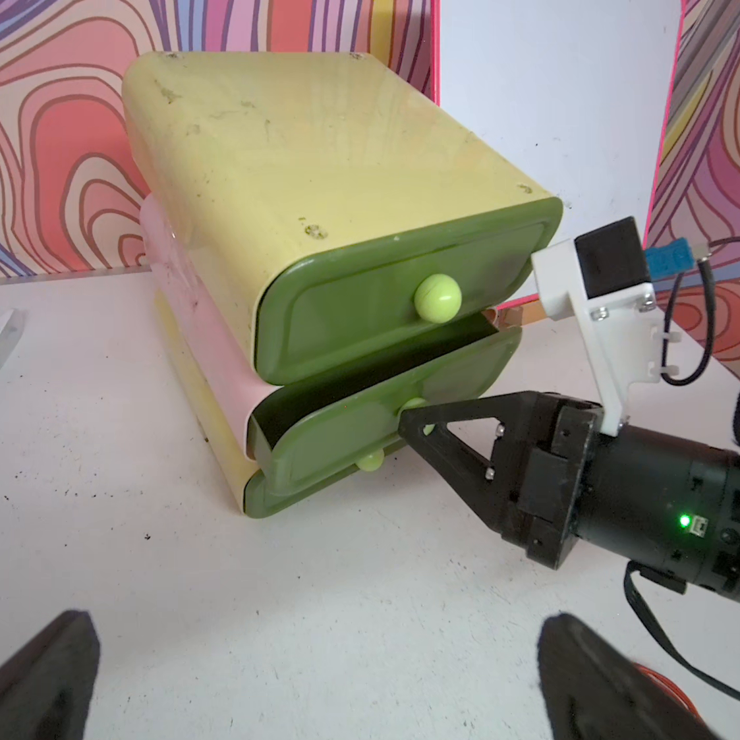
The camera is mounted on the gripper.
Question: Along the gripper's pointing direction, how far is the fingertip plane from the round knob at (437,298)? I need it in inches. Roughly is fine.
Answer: 6 in

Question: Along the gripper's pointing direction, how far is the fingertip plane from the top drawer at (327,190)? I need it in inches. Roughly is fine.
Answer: 6 in

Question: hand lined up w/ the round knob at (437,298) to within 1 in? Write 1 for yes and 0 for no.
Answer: 0

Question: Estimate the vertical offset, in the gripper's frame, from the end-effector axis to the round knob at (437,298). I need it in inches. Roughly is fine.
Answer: up 1 in

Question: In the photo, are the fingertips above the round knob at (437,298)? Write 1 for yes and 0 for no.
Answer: 0

